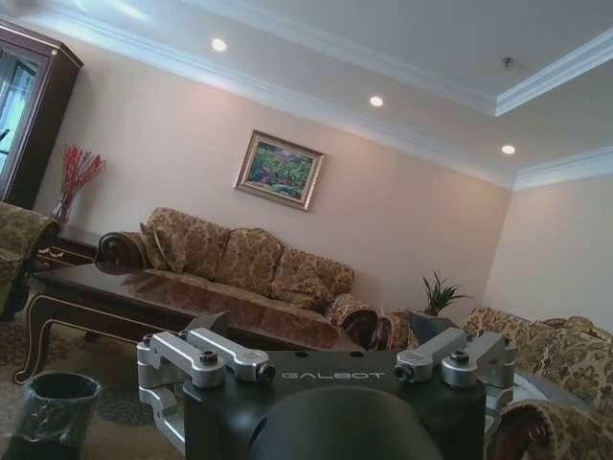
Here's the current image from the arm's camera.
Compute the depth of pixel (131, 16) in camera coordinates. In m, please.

It's 3.32m away.

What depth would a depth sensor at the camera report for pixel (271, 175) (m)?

3.86m.

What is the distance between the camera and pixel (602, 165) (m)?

Somewhere near 3.13m.

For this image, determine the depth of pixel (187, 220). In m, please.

Somewhere near 3.48m.

